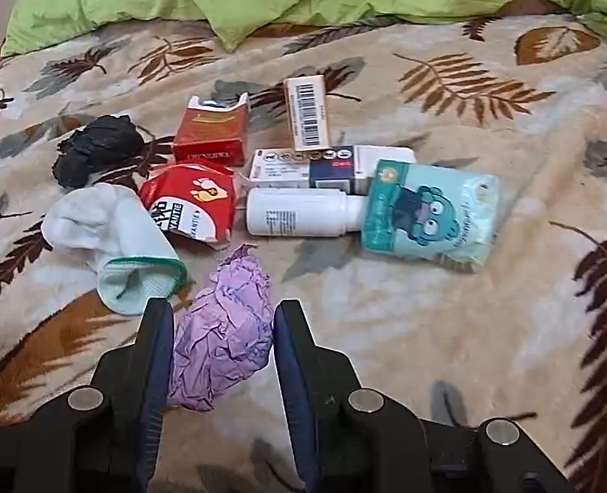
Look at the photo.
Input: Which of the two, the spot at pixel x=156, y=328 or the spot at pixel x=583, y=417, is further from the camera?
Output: the spot at pixel x=583, y=417
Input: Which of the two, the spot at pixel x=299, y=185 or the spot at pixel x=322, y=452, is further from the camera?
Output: the spot at pixel x=299, y=185
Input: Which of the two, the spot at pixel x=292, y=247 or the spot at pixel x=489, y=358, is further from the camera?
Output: the spot at pixel x=292, y=247
